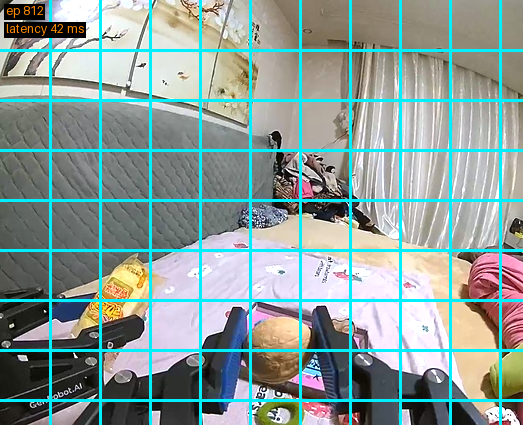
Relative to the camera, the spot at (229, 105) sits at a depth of one hundred sixty-seven centimetres.
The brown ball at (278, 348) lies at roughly nine centimetres from the camera.
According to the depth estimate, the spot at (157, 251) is ninety-two centimetres from the camera.
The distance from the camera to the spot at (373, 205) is two hundred forty-seven centimetres.
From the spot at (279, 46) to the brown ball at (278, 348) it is two hundred seventy-nine centimetres.
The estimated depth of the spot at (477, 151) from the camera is one hundred ninety-seven centimetres.
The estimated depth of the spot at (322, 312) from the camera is ten centimetres.
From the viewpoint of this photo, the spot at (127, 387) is six centimetres away.
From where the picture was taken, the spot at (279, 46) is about two hundred eighteen centimetres away.
